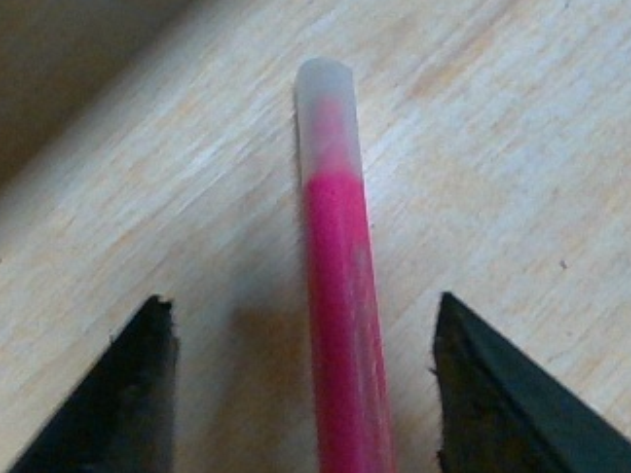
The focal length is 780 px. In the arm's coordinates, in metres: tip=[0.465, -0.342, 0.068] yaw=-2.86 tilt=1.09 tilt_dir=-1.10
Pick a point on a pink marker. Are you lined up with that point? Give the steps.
Pink marker: pixel (349, 436)
Spot straight below the gripper: (363, 446)
Error right in the image ~ -0.003 m
Error up in the image ~ 0.002 m
Image right, in the arm's axes = (cos(yaw), sin(yaw)) = (cos(-2.86), sin(-2.86)) = (-0.961, -0.278)
Image up, in the arm's axes = (-sin(yaw), cos(yaw)) = (0.278, -0.961)
Move = error right * image right + error up * image up = -0.003 * (-0.961, -0.278) + 0.002 * (0.278, -0.961) = (0.003, -0.001) m
Goal = tip + move = (0.465, -0.342) + (0.003, -0.001) = (0.468, -0.343) m
Distance to move = sqrt(0.003**2 + (-0.001)**2) = 0.003 m
Lined up (within 0.02 m)? 0.003 < 0.02, so yes
